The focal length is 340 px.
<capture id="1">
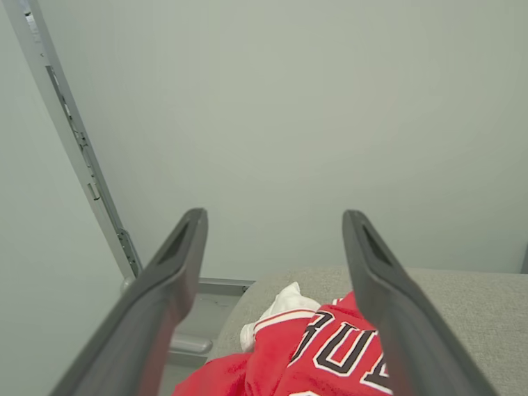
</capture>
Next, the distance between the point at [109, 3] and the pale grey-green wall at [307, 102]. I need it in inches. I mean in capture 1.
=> Roughly 17.3 in.
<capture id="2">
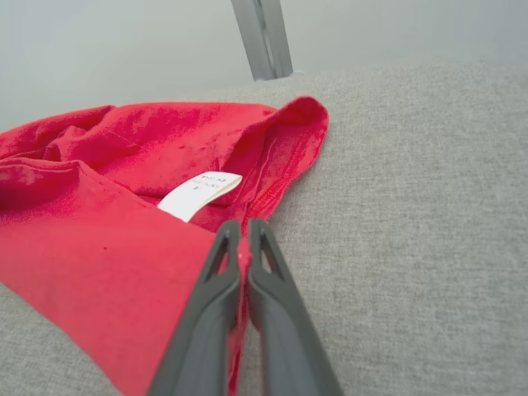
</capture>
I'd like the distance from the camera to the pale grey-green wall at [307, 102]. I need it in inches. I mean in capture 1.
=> Estimated at 25.7 in.
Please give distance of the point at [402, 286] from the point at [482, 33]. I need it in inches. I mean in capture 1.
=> Around 24.2 in, point to point.
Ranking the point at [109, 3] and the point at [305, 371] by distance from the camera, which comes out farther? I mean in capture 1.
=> The more distant is the point at [109, 3].
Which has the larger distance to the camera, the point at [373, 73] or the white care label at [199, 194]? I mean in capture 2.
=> The point at [373, 73], it's more distant.
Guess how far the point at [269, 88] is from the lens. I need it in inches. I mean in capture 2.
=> About 11.7 in.
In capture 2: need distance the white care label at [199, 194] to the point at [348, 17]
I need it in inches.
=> approx 20.4 in
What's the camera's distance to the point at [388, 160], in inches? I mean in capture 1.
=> 26.1 in or so.
